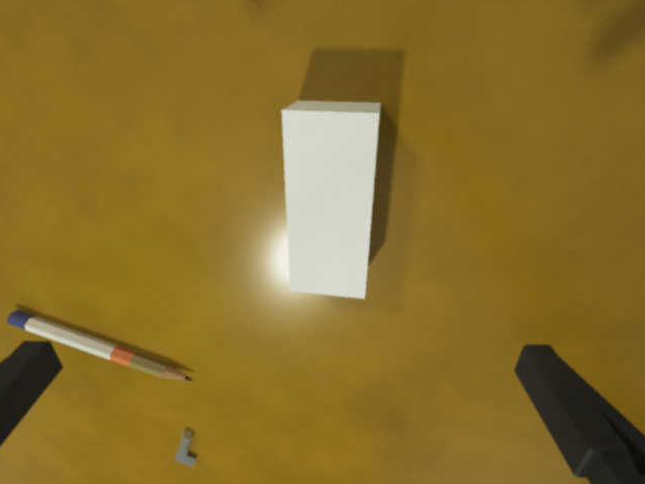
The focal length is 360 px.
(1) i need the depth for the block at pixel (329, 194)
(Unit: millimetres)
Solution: 138mm
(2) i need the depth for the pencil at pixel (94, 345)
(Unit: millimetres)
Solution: 234mm
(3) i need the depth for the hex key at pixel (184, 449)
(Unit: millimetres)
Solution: 277mm
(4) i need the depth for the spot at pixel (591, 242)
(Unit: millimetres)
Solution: 156mm
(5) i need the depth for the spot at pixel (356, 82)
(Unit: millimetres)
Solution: 141mm
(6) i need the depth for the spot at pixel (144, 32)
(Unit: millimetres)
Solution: 145mm
